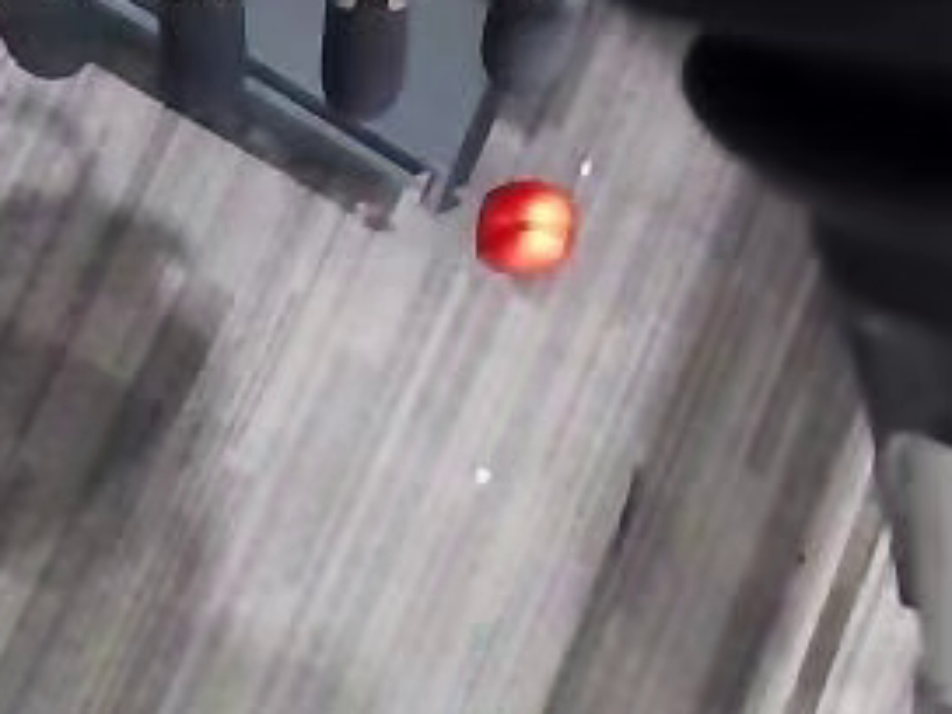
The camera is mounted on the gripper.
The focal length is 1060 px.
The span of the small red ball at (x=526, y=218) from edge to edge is 62 millimetres.
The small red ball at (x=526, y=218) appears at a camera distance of 672 millimetres.
